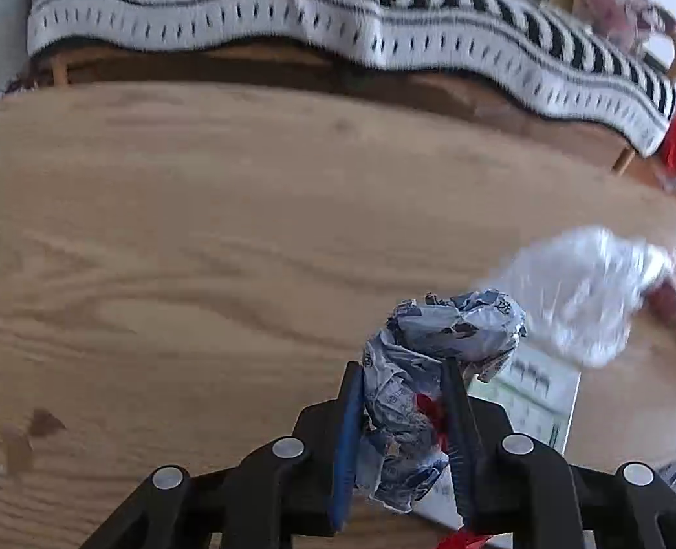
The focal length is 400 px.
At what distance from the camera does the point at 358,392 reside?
0.102 metres

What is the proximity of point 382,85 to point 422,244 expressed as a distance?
62.7cm

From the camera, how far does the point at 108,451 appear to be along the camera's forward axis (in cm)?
13.1

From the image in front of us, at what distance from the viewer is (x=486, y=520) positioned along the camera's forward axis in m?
0.061

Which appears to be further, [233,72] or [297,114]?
[233,72]

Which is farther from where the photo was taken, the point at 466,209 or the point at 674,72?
the point at 674,72

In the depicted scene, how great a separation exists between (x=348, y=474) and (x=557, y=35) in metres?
0.937

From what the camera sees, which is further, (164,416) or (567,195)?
(567,195)

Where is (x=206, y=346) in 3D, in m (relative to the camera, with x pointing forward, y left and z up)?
(0.168, 0.059, -0.031)

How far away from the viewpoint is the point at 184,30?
2.036 feet

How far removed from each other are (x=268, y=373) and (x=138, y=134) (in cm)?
19.9

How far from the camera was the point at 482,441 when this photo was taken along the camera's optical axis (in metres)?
0.078

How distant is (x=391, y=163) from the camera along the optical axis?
0.267m

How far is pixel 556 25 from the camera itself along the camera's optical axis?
0.666 metres

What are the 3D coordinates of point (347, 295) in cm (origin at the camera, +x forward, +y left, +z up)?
(19.6, -0.5, -1.0)

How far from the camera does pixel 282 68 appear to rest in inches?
28.11

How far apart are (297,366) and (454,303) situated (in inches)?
3.11

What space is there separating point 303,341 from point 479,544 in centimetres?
11.5

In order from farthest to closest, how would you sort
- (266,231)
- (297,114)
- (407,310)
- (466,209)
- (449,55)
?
(449,55) → (297,114) → (466,209) → (266,231) → (407,310)

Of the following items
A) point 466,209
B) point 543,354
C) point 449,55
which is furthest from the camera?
point 449,55

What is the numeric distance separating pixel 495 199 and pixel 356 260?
12.5 centimetres

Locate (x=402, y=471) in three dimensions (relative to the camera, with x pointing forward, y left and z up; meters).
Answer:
(0.102, -0.017, -0.057)

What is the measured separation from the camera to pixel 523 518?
0.057 metres
